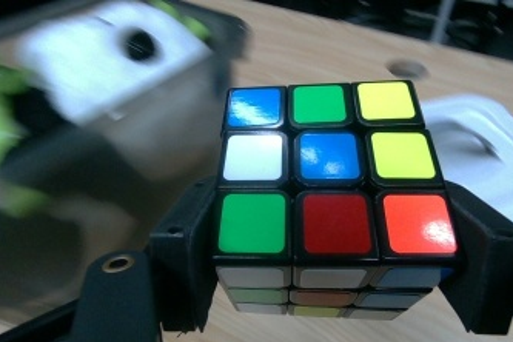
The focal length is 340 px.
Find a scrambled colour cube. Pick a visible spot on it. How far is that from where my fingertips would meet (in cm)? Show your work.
Where the fingertips would meet: at (315, 210), depth ≈ 11.2 cm
Scrambled colour cube: at (333, 201), depth ≈ 8.3 cm
Forward = object depth - fingertip depth = 8.3 - 11.2 = -2.9 cm
Right of the fingertips ≈ 0.2 cm
Down from the fingertips ≈ -0.4 cm
Distance = √(forward² + right² + down²) = √((-2.9)² + 0.2² + (-0.4)²) = 2.9 cm
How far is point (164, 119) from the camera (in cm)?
20.1
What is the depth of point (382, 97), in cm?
9.8
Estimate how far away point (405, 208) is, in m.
0.081
